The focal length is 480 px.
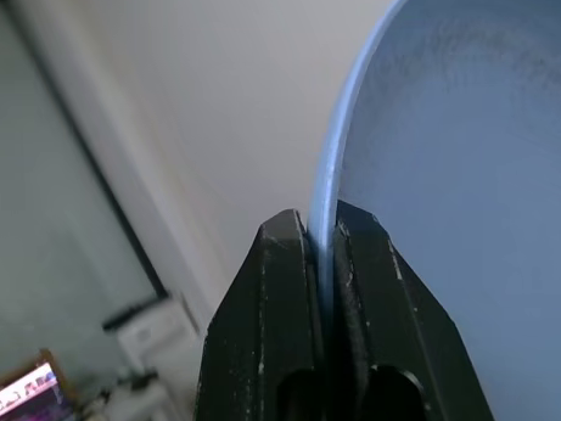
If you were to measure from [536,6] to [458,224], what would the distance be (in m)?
0.079

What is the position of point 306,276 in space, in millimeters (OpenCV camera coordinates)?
(4, 10, 72)

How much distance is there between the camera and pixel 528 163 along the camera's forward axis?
160mm

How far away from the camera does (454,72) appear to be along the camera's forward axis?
0.463ft

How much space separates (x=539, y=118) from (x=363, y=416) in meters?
0.141

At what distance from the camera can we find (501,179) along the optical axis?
0.492ft

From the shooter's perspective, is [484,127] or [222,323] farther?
[484,127]

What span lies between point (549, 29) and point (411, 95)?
2.70 inches

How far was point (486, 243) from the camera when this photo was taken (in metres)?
0.140

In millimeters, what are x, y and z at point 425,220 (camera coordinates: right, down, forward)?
(38, 3, 128)

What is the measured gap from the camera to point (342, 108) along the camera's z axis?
0.089m

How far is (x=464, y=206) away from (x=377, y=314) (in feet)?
0.270

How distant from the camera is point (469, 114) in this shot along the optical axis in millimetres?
144

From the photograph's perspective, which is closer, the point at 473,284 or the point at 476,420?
the point at 476,420

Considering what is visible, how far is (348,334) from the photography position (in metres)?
0.068

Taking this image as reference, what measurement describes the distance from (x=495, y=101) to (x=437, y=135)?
0.032 m

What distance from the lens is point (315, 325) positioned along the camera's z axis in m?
0.068

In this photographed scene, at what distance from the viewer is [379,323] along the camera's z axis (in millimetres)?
65

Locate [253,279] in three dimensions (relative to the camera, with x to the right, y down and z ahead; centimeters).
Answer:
(-0.4, 1.0, 7.2)

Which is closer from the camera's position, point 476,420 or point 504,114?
point 476,420
